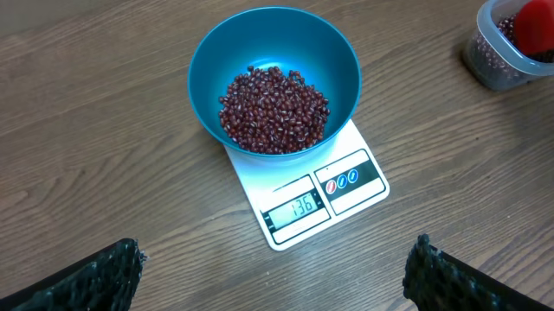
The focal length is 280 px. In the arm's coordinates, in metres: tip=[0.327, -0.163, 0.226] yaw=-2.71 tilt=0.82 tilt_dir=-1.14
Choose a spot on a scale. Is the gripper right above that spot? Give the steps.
Scale: pixel (310, 189)
Spot straight below the gripper: (276, 259)
Offset right in the picture: about 0.037 m
Offset up in the picture: about 0.076 m
Picture right, in the arm's axes = (cos(yaw), sin(yaw)) = (cos(-2.71), sin(-2.71)) = (-0.908, -0.418)
Picture up, in the arm's axes = (-sin(yaw), cos(yaw)) = (0.418, -0.908)
Move = offset right * picture right + offset up * picture up = 0.037 * (-0.908, -0.418) + 0.076 * (0.418, -0.908) = (-0.002, -0.084) m
Target = tip + move = (0.327, -0.163) + (-0.002, -0.084) = (0.325, -0.247) m
Length of the move = sqrt((-0.002)^2 + (-0.084)^2) = 0.084 m
Lined up (within 0.02 m)? 0.084 >= 0.02, so no
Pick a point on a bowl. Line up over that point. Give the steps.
Bowl: pixel (268, 37)
Spot straight below the gripper: (276, 259)
Offset right in the picture: about -0.012 m
Offset up in the picture: about 0.243 m
Picture right, in the arm's axes = (cos(yaw), sin(yaw)) = (cos(-2.71), sin(-2.71)) = (-0.908, -0.418)
Picture up, in the arm's axes = (-sin(yaw), cos(yaw)) = (0.418, -0.908)
Move = offset right * picture right + offset up * picture up = -0.012 * (-0.908, -0.418) + 0.243 * (0.418, -0.908) = (0.112, -0.216) m
Target = tip + move = (0.327, -0.163) + (0.112, -0.216) = (0.439, -0.379) m
Length of the move = sqrt(0.112^2 + (-0.216)^2) = 0.243 m
Lined up before moving (within 0.02 m)? 0.243 >= 0.02, so no
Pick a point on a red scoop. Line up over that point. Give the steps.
Red scoop: pixel (533, 25)
Spot straight below the gripper: (276, 259)
Offset right in the picture: about 0.306 m
Offset up in the picture: about 0.268 m
Picture right, in the arm's axes = (cos(yaw), sin(yaw)) = (cos(-2.71), sin(-2.71)) = (-0.908, -0.418)
Picture up, in the arm's axes = (-sin(yaw), cos(yaw)) = (0.418, -0.908)
Move = offset right * picture right + offset up * picture up = 0.306 * (-0.908, -0.418) + 0.268 * (0.418, -0.908) = (-0.166, -0.371) m
Target = tip + move = (0.327, -0.163) + (-0.166, -0.371) = (0.161, -0.534) m
Length of the move = sqrt((-0.166)^2 + (-0.371)^2) = 0.406 m
Lined up before moving (within 0.02 m)? 0.406 >= 0.02, so no
